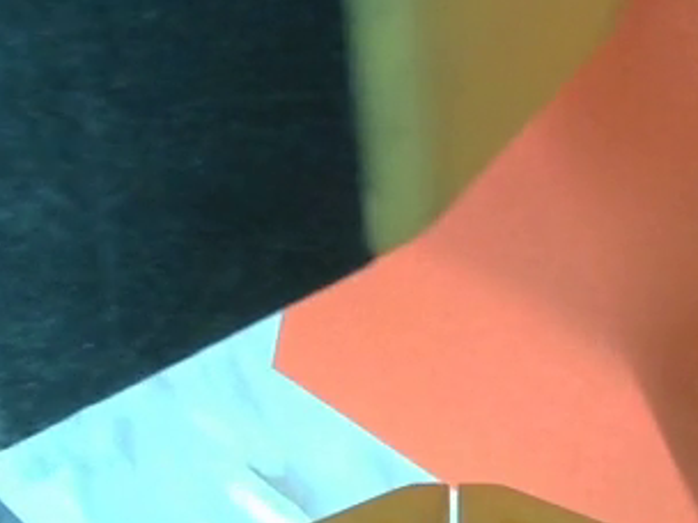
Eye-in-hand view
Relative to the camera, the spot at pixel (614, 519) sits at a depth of 12.2 cm.
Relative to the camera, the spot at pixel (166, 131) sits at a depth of 6.1 cm.
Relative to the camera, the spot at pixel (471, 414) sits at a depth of 13.6 cm.
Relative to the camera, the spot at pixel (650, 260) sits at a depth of 10.5 cm.
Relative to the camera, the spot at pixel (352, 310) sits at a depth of 14.8 cm.
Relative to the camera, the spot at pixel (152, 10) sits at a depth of 5.8 cm.
